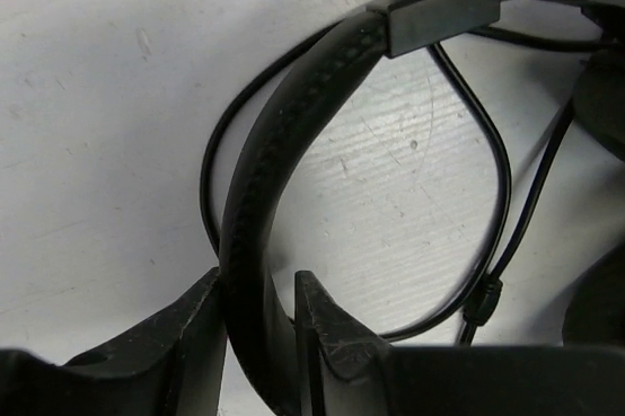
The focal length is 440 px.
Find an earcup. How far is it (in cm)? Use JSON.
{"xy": [610, 89], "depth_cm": 12.5}
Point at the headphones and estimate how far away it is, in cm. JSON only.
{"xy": [452, 2], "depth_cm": 10.9}
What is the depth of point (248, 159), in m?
0.12
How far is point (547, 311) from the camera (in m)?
0.18
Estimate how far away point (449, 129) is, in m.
0.14
